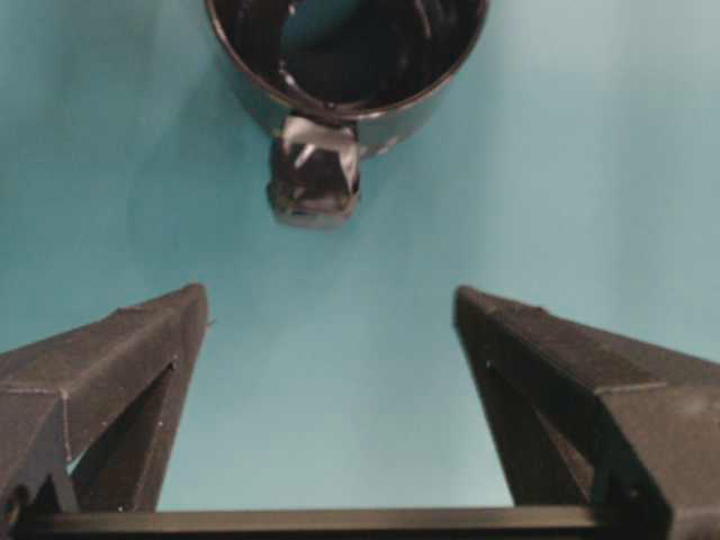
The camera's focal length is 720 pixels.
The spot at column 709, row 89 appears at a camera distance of 0.247m.
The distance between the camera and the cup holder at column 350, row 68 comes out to 0.230m.
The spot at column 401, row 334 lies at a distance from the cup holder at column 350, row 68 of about 0.087m.
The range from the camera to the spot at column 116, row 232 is 0.226m.
